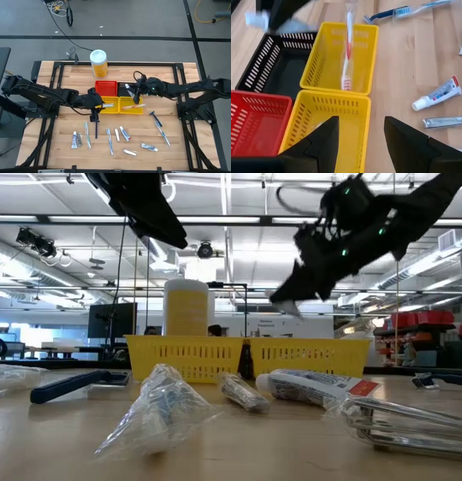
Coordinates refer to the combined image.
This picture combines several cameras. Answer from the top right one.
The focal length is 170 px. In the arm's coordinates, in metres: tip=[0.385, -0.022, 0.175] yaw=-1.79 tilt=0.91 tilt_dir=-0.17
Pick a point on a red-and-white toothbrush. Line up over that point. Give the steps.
Red-and-white toothbrush: at (347, 50)
Where the gripper would land: (361, 162)
Gap right in the image ≈ -0.018 m
Gap up in the image ≈ 0.190 m
Image right, in the arm's axes = (cos(yaw), sin(yaw)) = (cos(-1.79), sin(-1.79)) = (-0.217, -0.976)
Image up, in the arm's axes = (-sin(yaw), cos(yaw)) = (0.976, -0.217)
Move = gap right × image right + gap up × image up = -0.018 × (-0.217, -0.976) + 0.190 × (0.976, -0.217) = (0.189, -0.024) m
Target = tip + move = (0.385, -0.022) + (0.189, -0.024) = (0.574, -0.046) m
Length of the move = √(0.189² + (-0.024)²) = 0.191 m
Lined up before the move (within 0.02 m)? 0.191 ≥ 0.02, so no
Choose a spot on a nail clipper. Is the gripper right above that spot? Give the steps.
Nail clipper: at (445, 121)
Where the gripper would land: (361, 162)
Gap right in the image ≈ 0.140 m
Gap up in the image ≈ 0.069 m
Image right, in the arm's axes = (cos(yaw), sin(yaw)) = (cos(-1.79), sin(-1.79)) = (-0.217, -0.976)
Image up, in the arm's axes = (-sin(yaw), cos(yaw)) = (0.976, -0.217)
Move = gap right × image right + gap up × image up = 0.140 × (-0.217, -0.976) + 0.069 × (0.976, -0.217) = (0.037, -0.152) m
Target = tip + move = (0.385, -0.022) + (0.037, -0.152) = (0.422, -0.174) m
Length of the move = √(0.037² + (-0.152)²) = 0.156 m
Lined up (within 0.02 m)? 0.156 ≥ 0.02, so no
